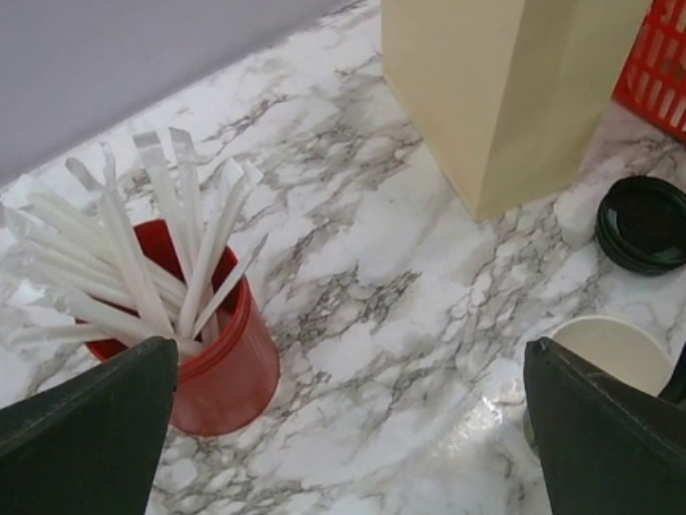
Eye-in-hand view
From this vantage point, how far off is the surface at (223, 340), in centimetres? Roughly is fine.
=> 37
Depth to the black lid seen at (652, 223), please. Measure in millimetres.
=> 552
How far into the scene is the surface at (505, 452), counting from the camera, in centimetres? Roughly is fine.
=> 47
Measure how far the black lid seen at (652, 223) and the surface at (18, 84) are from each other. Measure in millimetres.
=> 587
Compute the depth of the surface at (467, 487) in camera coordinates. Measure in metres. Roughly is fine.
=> 0.46
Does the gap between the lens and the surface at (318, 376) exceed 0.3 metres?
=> yep
